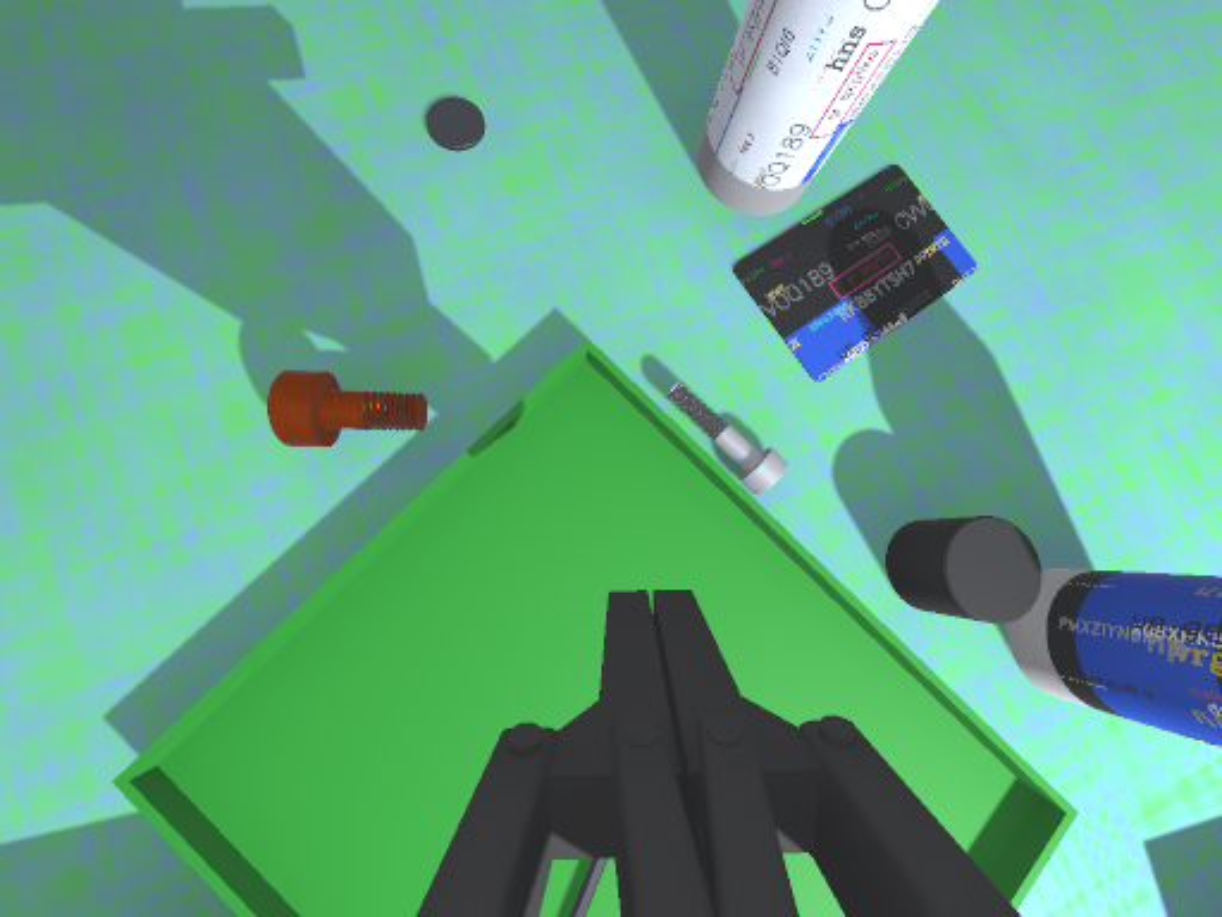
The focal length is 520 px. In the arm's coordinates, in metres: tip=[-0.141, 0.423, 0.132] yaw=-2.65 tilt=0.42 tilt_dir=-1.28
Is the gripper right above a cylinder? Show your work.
Cylinder: at (965, 569)
Where the gripper would land: (619, 594)
Offset right in the image ≈ 0.099 m
Offset up in the image ≈ 0.007 m
Image right, in the arm's axes = (cos(yaw), sin(yaw)) = (cos(-2.65), sin(-2.65)) = (-0.882, -0.472)
Image up, in the arm's axes = (-sin(yaw), cos(yaw)) = (0.472, -0.882)
Move = offset right × image right + offset up × image up = 0.099 × (-0.882, -0.472) + 0.007 × (0.472, -0.882) = (-0.084, -0.053) m
New position = tip + move = (-0.141, 0.423) + (-0.084, -0.053) = (-0.225, 0.370) m
Distance to move = √((-0.084)² + (-0.053)²) = 0.099 m
Lined up (within 0.02 m)? 0.099 ≥ 0.02, so no
